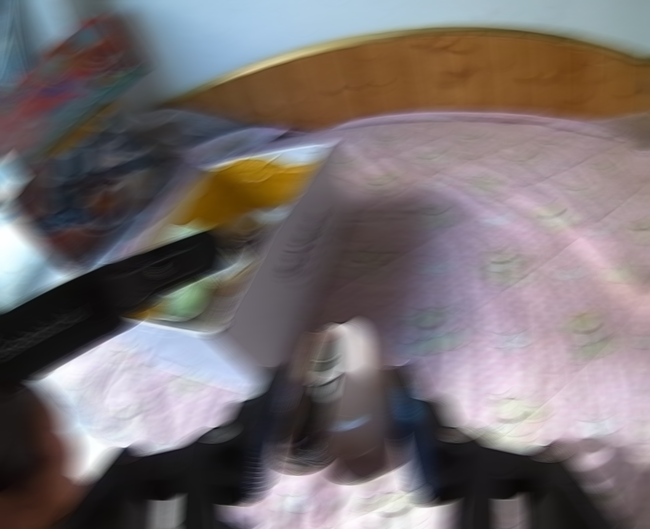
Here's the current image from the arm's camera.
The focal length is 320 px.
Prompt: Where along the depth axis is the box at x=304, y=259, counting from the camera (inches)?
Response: Around 13.6 in.

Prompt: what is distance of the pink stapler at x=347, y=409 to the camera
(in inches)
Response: Close to 3.6 in.

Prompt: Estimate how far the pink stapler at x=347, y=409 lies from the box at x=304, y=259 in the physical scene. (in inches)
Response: About 10.3 in, straight-line.

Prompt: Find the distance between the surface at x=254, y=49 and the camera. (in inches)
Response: 26.6 in, roughly.

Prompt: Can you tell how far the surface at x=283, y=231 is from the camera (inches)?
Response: About 12.1 in from the camera.

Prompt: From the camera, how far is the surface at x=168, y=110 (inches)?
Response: I'd say 31.3 in.

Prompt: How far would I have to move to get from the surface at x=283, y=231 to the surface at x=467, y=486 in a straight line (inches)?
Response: Looks like 10.9 in.

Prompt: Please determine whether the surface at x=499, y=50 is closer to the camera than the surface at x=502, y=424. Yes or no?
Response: no

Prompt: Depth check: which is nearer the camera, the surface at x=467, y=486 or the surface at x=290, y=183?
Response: Looks like the surface at x=467, y=486.

